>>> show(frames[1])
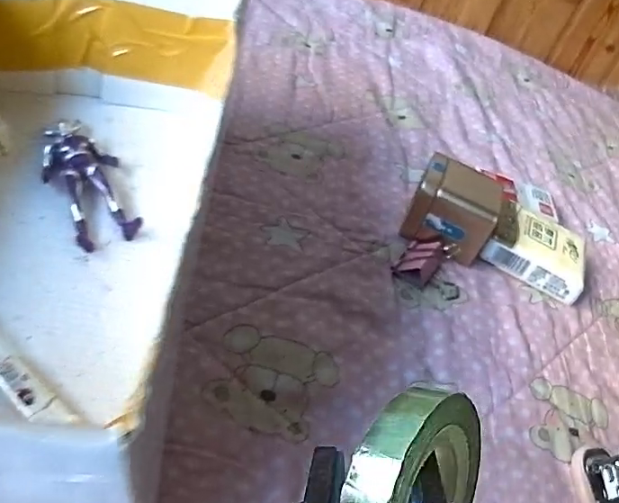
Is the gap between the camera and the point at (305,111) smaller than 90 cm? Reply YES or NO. YES.
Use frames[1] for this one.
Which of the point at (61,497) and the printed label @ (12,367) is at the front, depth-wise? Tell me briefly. Looks like the point at (61,497).
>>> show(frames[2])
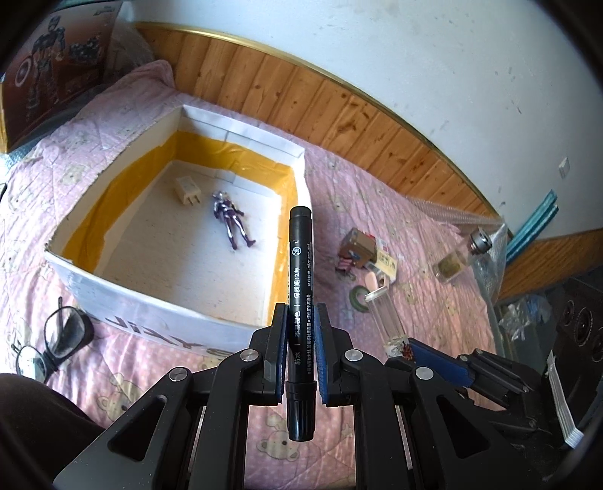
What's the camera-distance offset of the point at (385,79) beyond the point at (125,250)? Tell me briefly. 26.1 cm more distance.
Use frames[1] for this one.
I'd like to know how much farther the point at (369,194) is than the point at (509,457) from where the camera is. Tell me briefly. Roughly 11.6 cm.
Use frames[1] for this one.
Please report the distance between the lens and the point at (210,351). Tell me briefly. Somewhere near 26.5 cm.
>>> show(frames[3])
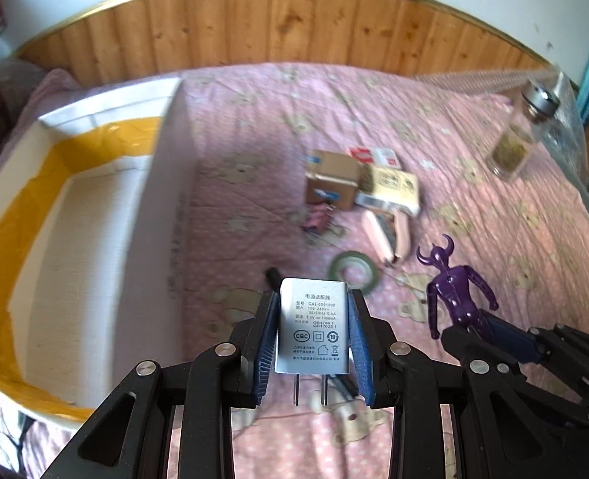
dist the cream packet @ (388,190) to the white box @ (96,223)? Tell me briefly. About 35.1 cm apart.
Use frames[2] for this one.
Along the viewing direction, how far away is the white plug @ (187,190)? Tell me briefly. The white plug @ (187,190) sits about 32.2 cm away.
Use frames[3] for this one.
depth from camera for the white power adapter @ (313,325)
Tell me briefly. It's roughly 10.7 cm from the lens.
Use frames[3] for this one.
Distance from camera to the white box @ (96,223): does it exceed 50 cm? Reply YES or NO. NO.
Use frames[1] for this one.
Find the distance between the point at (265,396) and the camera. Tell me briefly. The point at (265,396) sits about 25.5 cm away.
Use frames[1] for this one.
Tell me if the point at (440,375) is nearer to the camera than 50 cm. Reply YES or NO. YES.
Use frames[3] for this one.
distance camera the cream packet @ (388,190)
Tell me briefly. It's 28.3 cm away.
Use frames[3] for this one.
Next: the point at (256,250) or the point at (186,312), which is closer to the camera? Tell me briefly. The nearer one is the point at (186,312).
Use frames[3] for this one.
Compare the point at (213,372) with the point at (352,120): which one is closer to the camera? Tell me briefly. The point at (213,372) is closest.
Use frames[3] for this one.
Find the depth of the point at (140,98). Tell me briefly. Approximately 23.3 cm.
